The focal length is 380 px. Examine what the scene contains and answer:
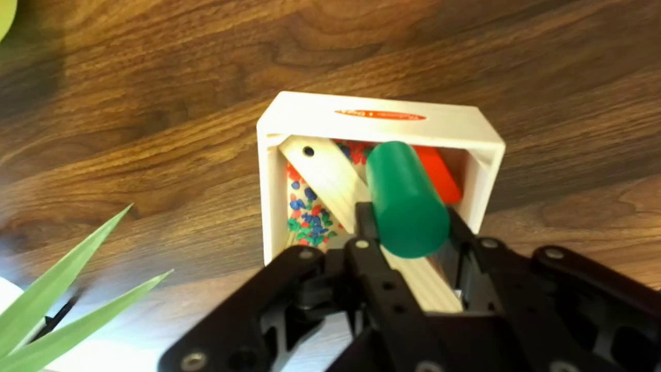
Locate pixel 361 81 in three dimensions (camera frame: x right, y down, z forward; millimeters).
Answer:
(19, -69, 246)

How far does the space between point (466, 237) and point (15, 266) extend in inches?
16.51

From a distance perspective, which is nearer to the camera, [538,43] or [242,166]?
[538,43]

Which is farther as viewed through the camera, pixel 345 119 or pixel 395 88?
pixel 395 88

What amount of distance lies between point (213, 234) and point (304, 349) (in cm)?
15.8

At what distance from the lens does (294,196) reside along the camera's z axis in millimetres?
288

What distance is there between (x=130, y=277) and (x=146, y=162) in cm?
13.0

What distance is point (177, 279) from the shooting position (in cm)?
35.0

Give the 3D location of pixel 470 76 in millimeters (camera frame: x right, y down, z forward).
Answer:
(87, -70, 239)

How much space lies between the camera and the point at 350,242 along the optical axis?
129mm

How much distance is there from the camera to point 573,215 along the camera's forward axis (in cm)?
28.0

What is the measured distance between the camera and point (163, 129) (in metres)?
0.276

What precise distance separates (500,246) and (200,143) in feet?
0.728

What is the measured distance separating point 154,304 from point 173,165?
0.535 ft

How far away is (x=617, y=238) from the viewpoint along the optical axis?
0.941 ft

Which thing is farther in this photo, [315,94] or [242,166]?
[242,166]

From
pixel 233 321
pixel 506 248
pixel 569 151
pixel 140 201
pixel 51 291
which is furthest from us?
pixel 140 201

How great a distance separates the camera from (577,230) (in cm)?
28.6

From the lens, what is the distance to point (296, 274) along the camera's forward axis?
0.109m

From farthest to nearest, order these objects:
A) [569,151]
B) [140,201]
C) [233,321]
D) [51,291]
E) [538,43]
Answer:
[140,201] > [569,151] > [538,43] > [51,291] > [233,321]

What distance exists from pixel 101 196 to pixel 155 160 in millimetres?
65

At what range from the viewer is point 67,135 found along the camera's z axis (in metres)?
0.285

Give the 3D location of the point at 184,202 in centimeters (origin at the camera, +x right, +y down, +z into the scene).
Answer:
(-12.0, 1.2, 30.6)
